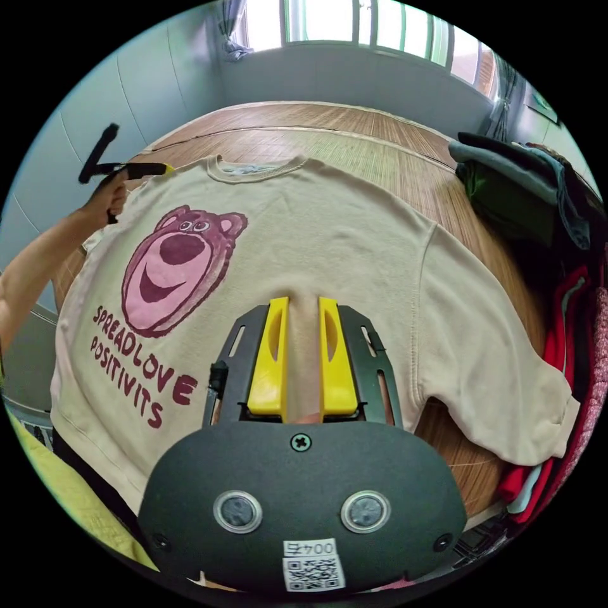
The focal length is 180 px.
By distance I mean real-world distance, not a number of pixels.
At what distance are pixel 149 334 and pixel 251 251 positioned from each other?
0.143 m

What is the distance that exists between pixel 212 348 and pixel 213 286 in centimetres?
6.1

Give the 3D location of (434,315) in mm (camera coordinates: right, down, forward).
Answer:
(129, 7, 148)

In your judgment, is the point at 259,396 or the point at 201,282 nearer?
the point at 259,396

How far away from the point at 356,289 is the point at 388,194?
160mm

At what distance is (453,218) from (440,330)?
21.3cm

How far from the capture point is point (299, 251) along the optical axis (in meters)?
0.174

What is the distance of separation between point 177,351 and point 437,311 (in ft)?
0.844

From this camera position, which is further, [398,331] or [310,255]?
[310,255]

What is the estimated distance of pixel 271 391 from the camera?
65mm

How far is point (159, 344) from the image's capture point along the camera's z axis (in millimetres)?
139

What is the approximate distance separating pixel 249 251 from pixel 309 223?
0.074 metres

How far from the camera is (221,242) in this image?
0.180m

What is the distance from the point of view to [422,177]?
246mm

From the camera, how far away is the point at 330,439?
4.5 cm

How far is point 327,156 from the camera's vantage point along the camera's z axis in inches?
10.10

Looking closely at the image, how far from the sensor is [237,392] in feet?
0.207

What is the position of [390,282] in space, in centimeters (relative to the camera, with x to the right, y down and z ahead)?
(8.4, -2.6, 16.1)

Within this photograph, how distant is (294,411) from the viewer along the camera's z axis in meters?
0.122

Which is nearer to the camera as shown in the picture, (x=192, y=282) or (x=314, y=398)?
(x=314, y=398)

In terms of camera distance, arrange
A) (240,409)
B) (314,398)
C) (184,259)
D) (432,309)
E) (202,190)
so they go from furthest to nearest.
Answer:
(202,190), (184,259), (432,309), (314,398), (240,409)

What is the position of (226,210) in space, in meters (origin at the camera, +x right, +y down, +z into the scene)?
(-0.104, -0.130, 0.200)

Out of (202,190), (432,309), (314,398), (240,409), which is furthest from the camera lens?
(202,190)
